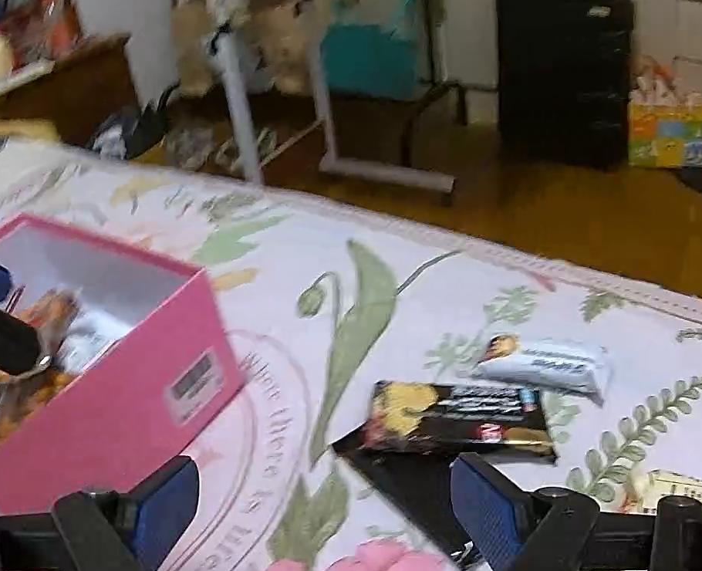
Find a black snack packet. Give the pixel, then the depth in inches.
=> 454,416, 14 inches
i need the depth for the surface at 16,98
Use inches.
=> 47
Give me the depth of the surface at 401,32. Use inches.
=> 60
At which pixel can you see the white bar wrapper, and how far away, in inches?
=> 547,366, 15 inches
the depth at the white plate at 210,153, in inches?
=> Not in this picture
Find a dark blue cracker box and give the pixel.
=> Dark blue cracker box not visible
